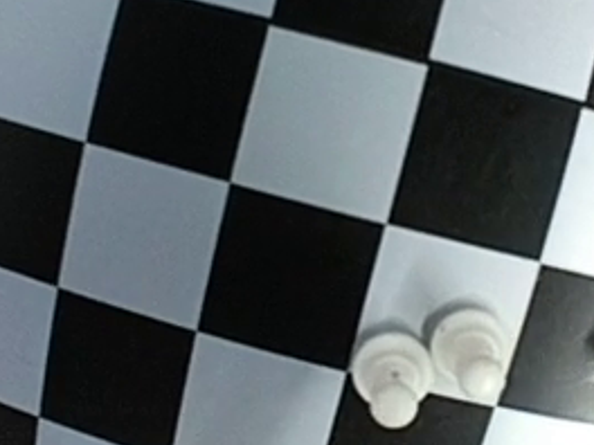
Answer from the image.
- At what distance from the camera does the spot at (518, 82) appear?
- ~0.139 metres
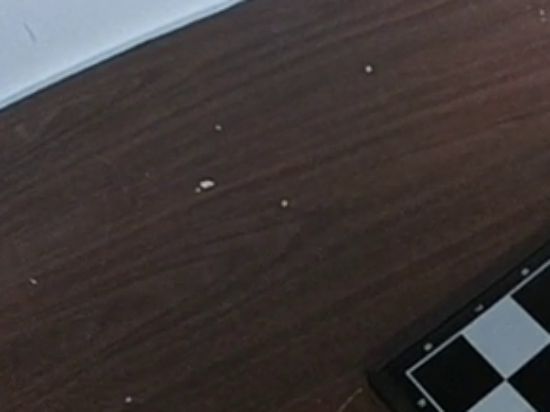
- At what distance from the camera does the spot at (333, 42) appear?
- ~0.459 metres
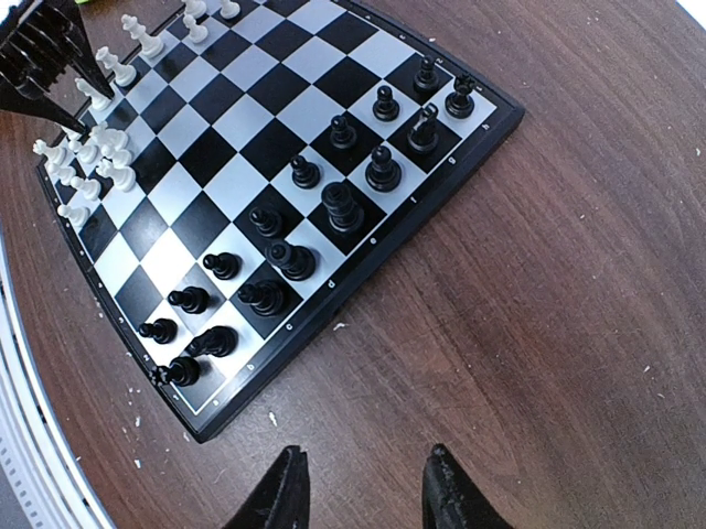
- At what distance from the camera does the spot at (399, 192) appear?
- ~0.199 metres
